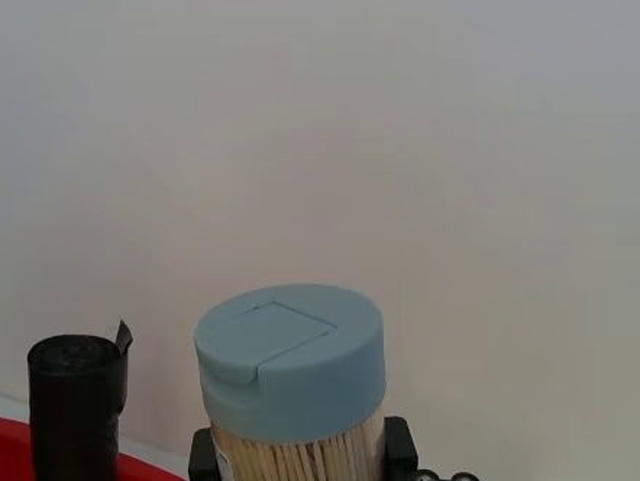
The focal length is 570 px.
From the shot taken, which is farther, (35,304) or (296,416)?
(35,304)

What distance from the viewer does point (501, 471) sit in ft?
1.242

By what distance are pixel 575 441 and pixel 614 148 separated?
0.183 m

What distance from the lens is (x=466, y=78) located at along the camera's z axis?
30.2 cm

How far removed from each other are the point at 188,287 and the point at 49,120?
5.64 inches

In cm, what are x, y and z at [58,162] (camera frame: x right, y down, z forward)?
(-17.7, -5.3, 37.9)

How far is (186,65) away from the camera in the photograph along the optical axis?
0.335 meters

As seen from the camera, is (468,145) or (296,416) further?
(468,145)

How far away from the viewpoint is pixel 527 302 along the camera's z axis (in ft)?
1.096

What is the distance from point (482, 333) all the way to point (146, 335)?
0.235m

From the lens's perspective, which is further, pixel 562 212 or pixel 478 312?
pixel 478 312

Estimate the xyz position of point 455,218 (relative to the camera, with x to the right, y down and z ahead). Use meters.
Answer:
(0.076, -0.012, 0.328)

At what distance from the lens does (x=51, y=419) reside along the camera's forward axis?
276 millimetres

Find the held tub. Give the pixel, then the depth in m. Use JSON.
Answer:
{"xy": [294, 441], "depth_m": 0.123}

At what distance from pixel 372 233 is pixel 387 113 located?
7.0 centimetres

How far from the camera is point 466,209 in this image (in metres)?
0.324

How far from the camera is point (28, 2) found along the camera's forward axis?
0.345m

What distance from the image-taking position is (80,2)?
337 millimetres
